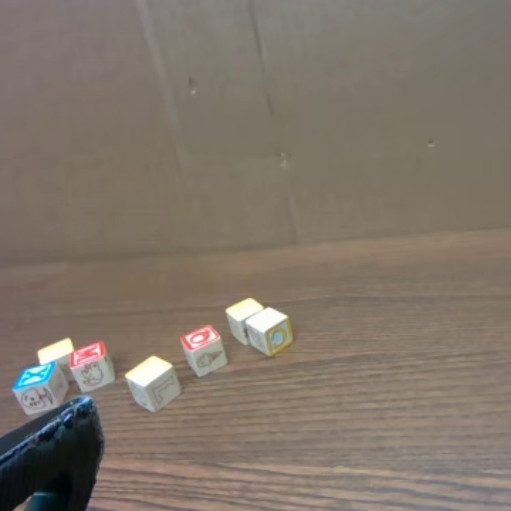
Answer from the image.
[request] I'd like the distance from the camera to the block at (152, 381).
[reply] I'd estimate 37.6 cm.
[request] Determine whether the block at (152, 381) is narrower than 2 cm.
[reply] No
